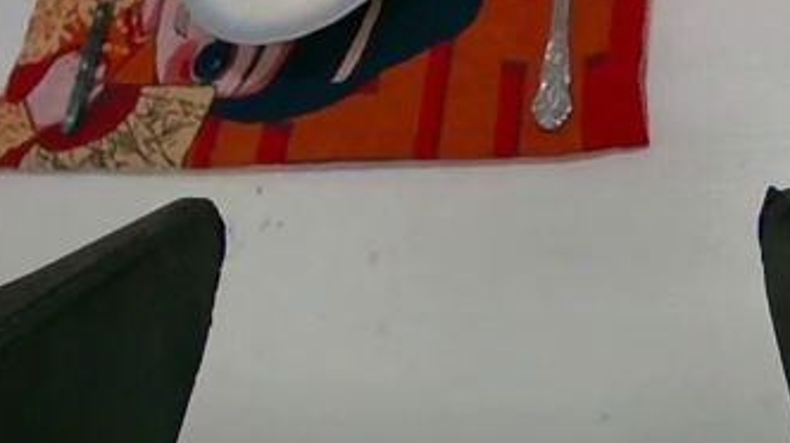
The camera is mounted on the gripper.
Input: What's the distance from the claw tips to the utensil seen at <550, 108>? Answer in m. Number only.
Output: 0.441
